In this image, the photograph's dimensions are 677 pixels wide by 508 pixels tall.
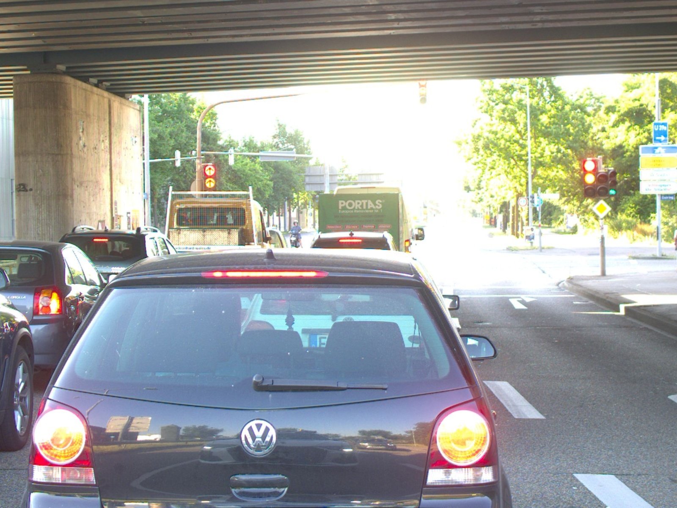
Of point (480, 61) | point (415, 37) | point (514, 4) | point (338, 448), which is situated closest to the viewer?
point (338, 448)

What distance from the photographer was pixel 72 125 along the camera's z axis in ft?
99.0

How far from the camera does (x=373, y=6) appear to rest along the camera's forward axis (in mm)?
23417

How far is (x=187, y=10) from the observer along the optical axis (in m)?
23.2

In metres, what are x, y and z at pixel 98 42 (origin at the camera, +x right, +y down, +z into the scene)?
(-4.60, -4.04, 27.72)

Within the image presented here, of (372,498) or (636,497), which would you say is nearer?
(372,498)

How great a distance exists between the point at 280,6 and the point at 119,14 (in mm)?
2685

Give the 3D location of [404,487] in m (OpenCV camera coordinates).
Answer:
(0.20, 0.70, 4.40)

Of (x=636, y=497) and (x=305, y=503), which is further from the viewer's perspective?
(x=636, y=497)

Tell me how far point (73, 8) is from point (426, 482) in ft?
63.6

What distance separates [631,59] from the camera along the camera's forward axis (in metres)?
32.1

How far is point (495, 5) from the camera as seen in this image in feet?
76.9

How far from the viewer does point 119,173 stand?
33825 millimetres

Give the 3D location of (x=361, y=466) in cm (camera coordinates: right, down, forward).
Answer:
(7, 63, 434)

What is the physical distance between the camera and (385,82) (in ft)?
119

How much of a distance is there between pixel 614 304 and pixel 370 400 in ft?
88.8

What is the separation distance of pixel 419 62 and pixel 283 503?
93.4 ft

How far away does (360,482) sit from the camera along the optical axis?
4333 millimetres

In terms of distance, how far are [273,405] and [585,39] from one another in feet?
82.2

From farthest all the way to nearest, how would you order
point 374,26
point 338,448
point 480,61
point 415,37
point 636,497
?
point 480,61 > point 415,37 > point 374,26 > point 636,497 > point 338,448

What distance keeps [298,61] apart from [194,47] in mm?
2670

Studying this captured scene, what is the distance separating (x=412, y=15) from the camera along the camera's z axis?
2450cm

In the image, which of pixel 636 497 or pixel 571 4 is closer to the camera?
pixel 636 497
